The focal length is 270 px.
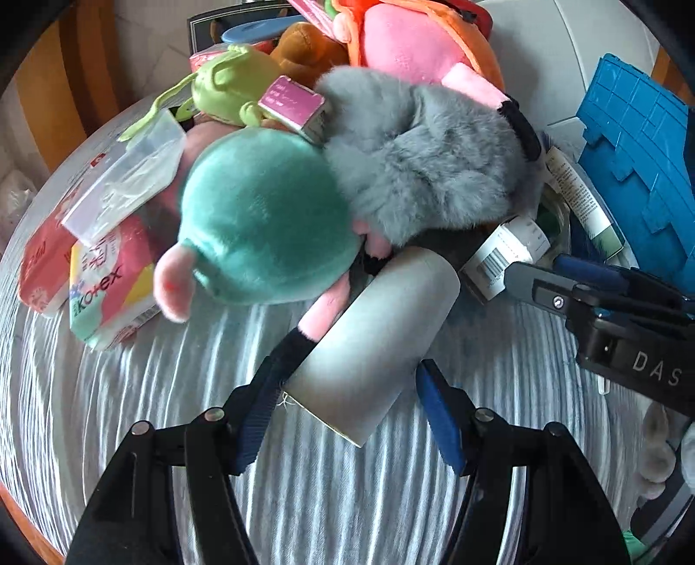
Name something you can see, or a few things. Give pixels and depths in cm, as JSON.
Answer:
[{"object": "grey roll", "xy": [374, 343], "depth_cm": 10.6}]

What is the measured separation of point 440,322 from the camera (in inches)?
5.04

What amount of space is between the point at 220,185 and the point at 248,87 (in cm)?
7.1

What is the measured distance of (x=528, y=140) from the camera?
0.294 feet

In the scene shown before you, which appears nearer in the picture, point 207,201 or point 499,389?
point 207,201

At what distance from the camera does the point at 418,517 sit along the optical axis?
0.339ft

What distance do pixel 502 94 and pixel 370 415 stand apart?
165 millimetres

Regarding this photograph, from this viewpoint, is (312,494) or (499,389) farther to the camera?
(499,389)

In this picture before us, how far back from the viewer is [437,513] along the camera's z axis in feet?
0.342

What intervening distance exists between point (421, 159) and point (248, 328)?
0.125 meters

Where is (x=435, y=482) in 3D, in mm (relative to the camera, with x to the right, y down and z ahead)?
(49, 103, 114)

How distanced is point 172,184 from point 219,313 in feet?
0.275

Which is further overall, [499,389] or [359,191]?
[499,389]

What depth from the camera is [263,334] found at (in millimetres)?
147

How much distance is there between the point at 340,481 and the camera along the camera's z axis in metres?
0.113

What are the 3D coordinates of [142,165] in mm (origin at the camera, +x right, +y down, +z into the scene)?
(-122, -78, 111)

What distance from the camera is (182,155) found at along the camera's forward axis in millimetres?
122

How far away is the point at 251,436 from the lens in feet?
0.239
